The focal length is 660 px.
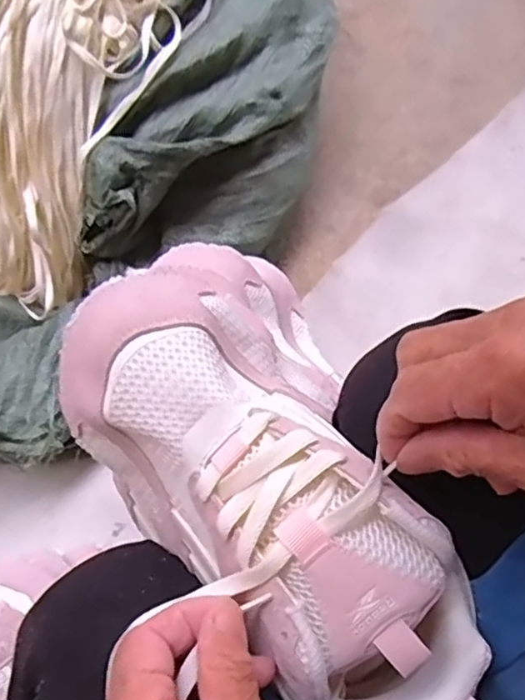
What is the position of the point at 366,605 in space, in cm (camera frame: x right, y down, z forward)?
(4.2, 10.3, 24.9)

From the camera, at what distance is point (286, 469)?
0.862ft

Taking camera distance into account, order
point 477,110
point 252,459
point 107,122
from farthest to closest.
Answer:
point 477,110 > point 107,122 > point 252,459

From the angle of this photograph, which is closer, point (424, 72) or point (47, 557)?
point (47, 557)

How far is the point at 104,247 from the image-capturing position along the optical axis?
721 millimetres

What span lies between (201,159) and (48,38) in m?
0.171

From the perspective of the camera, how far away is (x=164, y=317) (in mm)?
281

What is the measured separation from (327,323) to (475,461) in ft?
1.869

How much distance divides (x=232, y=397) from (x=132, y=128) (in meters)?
0.490

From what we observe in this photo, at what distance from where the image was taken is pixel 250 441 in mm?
266

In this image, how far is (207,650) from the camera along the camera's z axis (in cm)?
22.8

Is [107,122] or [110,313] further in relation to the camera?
[107,122]

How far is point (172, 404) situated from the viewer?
0.273m

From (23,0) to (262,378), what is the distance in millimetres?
514

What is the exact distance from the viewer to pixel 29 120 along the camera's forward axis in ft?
2.256

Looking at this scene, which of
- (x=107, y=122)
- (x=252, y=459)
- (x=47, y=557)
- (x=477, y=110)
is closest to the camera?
(x=252, y=459)

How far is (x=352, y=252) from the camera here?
0.845 metres

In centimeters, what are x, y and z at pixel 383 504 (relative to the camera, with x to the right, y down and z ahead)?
(4.9, 6.3, 25.8)

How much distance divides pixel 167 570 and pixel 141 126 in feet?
1.687

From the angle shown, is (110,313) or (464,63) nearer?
(110,313)

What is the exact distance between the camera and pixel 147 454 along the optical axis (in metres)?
0.292

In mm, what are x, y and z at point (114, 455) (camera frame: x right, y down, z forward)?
(-69, 51, 304)

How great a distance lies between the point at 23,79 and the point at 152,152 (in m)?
0.128
